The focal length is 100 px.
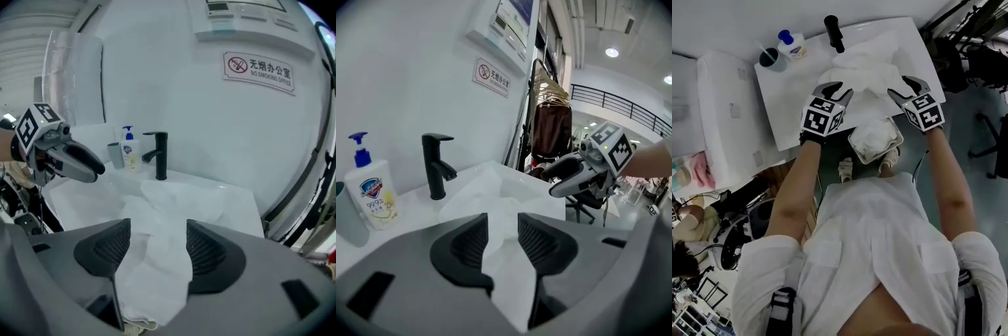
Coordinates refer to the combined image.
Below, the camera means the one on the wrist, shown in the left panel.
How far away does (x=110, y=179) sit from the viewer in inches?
15.02

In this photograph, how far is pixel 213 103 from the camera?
0.959 ft

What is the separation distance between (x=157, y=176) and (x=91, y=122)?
538mm

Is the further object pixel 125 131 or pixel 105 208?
pixel 125 131

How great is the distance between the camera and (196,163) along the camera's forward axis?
394 mm

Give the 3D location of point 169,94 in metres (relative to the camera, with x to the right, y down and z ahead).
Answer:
(0.012, -0.292, 0.342)

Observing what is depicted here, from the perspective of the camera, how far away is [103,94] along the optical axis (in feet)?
1.581

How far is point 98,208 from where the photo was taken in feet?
0.793

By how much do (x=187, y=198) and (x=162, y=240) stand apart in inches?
5.36

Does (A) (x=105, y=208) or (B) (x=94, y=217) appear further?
(A) (x=105, y=208)

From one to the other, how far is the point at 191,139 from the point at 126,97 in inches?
15.83

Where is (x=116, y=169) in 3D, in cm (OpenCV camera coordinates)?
(-25.4, 0.7, 45.0)

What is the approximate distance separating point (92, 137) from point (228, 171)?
0.675 m

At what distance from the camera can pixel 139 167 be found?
0.420 meters

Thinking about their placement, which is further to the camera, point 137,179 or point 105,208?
point 137,179

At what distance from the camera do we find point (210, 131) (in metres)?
0.332

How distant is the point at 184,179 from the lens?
1.262 ft

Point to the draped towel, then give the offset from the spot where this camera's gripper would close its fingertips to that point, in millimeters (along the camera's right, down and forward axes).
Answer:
(161, 262), offset (11, 118, 34)
